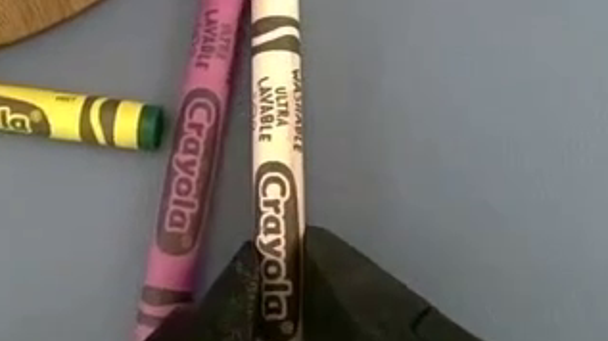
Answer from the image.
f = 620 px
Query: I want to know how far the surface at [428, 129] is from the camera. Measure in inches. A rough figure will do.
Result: 5in
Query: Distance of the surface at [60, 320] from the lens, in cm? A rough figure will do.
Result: 11cm
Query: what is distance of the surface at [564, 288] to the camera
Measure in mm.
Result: 117mm
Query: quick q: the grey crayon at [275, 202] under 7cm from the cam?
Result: No
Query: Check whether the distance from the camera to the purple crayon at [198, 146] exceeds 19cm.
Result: No
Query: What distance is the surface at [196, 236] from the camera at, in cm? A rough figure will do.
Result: 11cm
